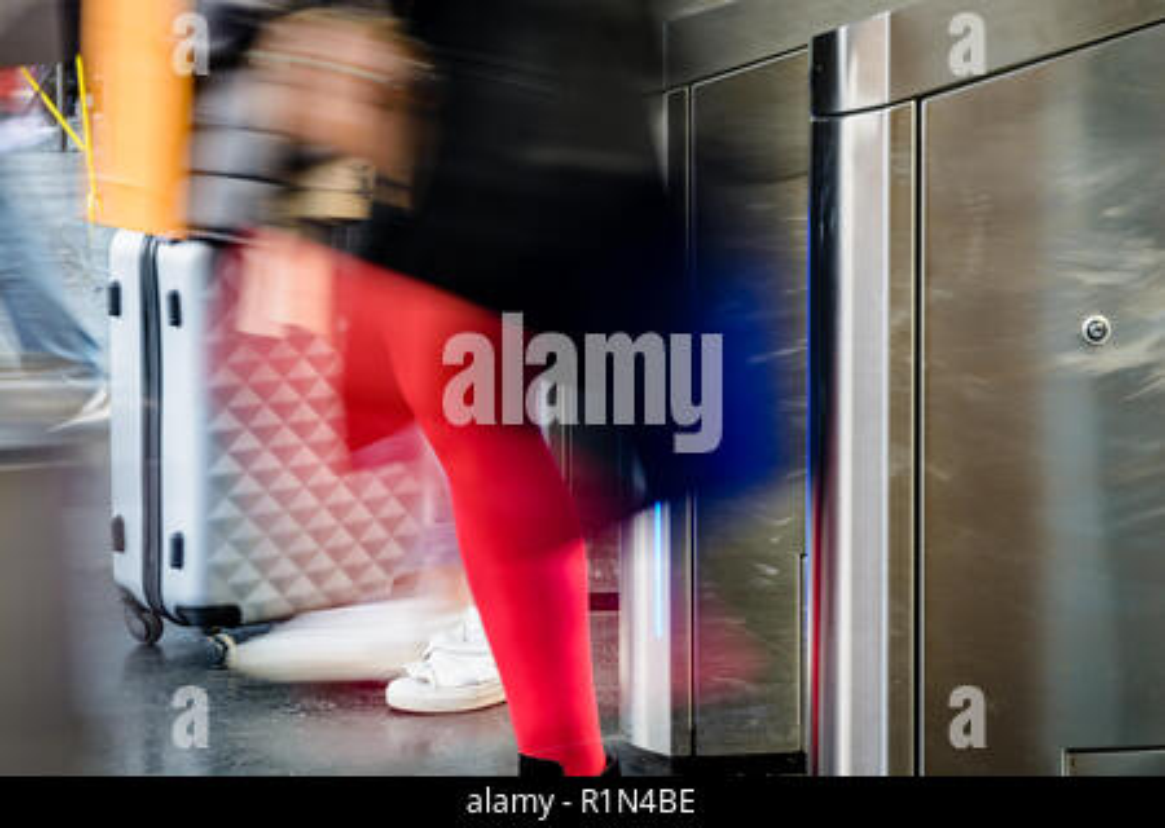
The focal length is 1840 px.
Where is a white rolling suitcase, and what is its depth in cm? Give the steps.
Position in the image: (239, 459)
Endpoints: (115, 241), (322, 604)
Span in the image = √((322 − 115)² + (604 − 241)²) = 418 px
Real span ≈ 62.0 cm
Depth = focal length × real span ÷ span in the image = 1840 × 62.0 ÷ 418 = 272.9 cm
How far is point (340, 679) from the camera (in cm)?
275.0
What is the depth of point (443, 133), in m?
2.612
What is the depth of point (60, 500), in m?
2.742
